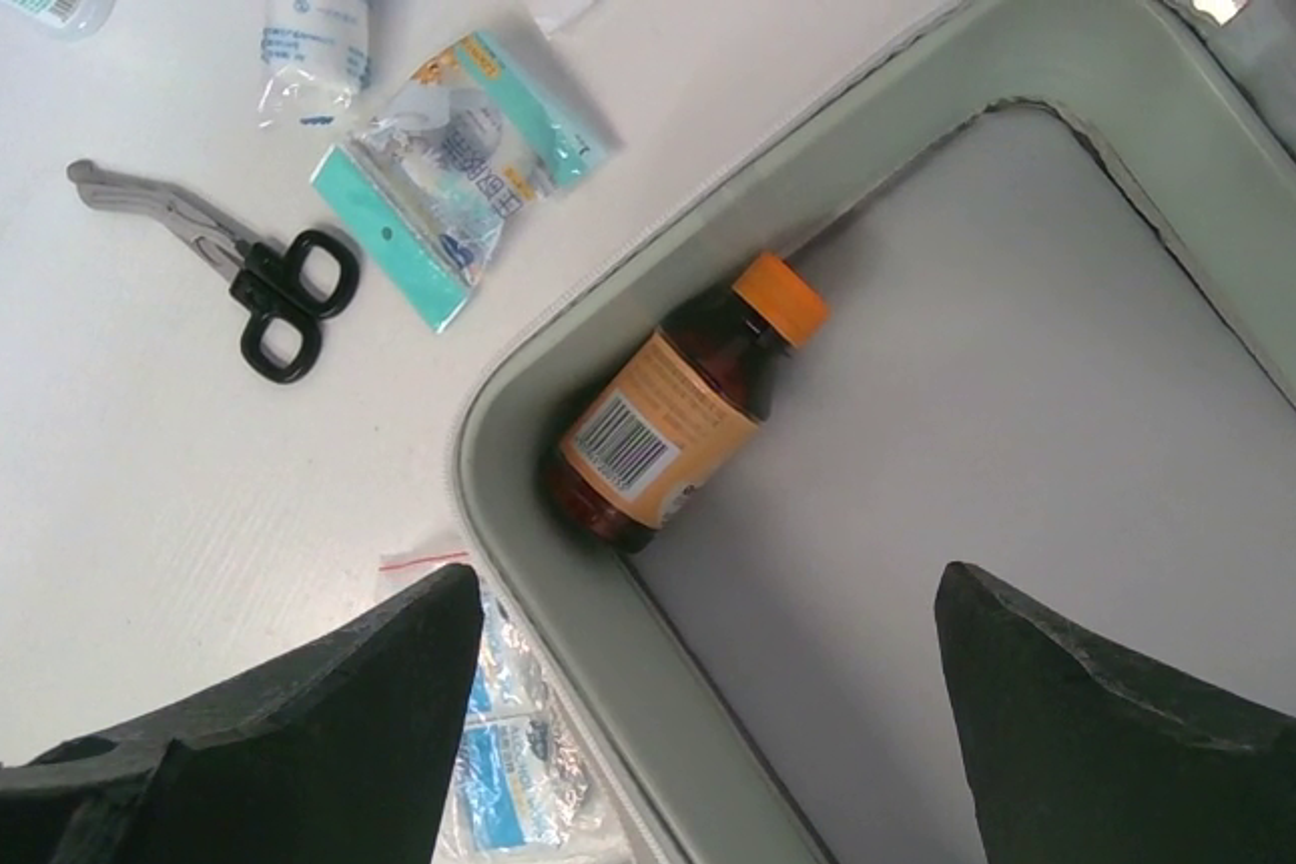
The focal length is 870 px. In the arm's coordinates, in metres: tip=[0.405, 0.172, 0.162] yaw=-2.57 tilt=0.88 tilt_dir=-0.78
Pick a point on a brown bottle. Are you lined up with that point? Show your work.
Brown bottle: at (677, 411)
Spot straight below the gripper: (817, 516)
Error right in the picture ~ -0.036 m
Error up in the picture ~ 0.034 m
Picture right, in the arm's axes = (cos(yaw), sin(yaw)) = (cos(-2.57), sin(-2.57)) = (-0.841, -0.541)
Picture up, in the arm's axes = (-sin(yaw), cos(yaw)) = (0.541, -0.841)
Move = error right * picture right + error up * picture up = -0.036 * (-0.841, -0.541) + 0.034 * (0.541, -0.841) = (0.049, -0.009) m
Target = tip + move = (0.405, 0.172) + (0.049, -0.009) = (0.454, 0.163) m
Distance to move = sqrt(0.049**2 + (-0.009)**2) = 0.050 m
Lined up (within 0.02 m)? 0.050 >= 0.02, so no
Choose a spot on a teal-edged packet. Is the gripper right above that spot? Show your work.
Teal-edged packet: at (476, 141)
Spot straight below the gripper: (817, 516)
Error right in the picture ~ -0.119 m
Error up in the picture ~ 0.130 m
Picture right, in the arm's axes = (cos(yaw), sin(yaw)) = (cos(-2.57), sin(-2.57)) = (-0.841, -0.541)
Picture up, in the arm's axes = (-sin(yaw), cos(yaw)) = (0.541, -0.841)
Move = error right * picture right + error up * picture up = -0.119 * (-0.841, -0.541) + 0.130 * (0.541, -0.841) = (0.170, -0.045) m
Target = tip + move = (0.405, 0.172) + (0.170, -0.045) = (0.575, 0.127) m
Distance to move = sqrt(0.170**2 + (-0.045)**2) = 0.176 m
Lined up (within 0.02 m)? 0.176 >= 0.02, so no
